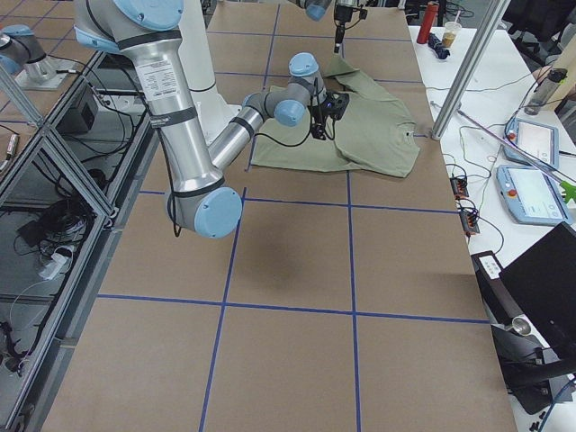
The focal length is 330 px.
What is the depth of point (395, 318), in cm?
99.9
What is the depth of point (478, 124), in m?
1.647
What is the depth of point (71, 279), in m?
1.835
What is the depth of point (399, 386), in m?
0.892
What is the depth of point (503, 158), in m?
1.513
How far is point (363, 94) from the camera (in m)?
1.614
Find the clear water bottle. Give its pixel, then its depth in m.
(544, 88), 1.650 m
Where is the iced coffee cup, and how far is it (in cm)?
(451, 30), 201.8 cm
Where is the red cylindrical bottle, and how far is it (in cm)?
(428, 21), 196.9 cm
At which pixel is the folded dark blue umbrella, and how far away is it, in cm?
(434, 42), 203.4 cm
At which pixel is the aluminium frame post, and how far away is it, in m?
(494, 16), 1.018 m
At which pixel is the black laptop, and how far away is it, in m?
(535, 294), 0.901 m
